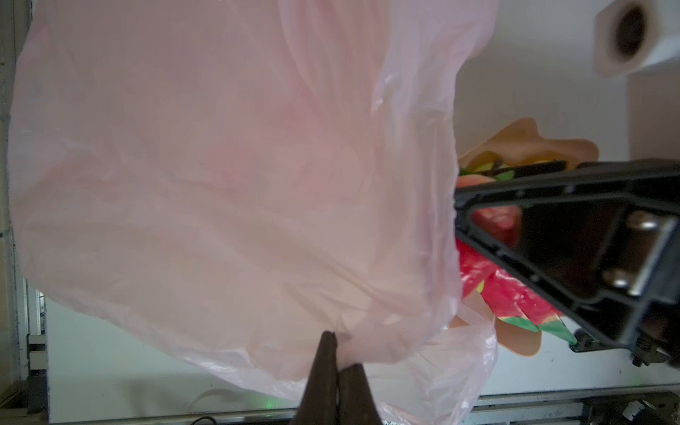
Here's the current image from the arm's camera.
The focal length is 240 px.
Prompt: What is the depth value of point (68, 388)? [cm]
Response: I'd say 27.0 cm.

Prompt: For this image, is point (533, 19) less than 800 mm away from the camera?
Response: yes

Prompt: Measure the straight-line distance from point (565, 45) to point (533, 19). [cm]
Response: Straight line: 5.9 cm.

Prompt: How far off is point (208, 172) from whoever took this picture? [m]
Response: That's 0.271 m.

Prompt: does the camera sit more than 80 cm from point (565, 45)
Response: no

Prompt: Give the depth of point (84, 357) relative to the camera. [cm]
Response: It's about 27.1 cm away.

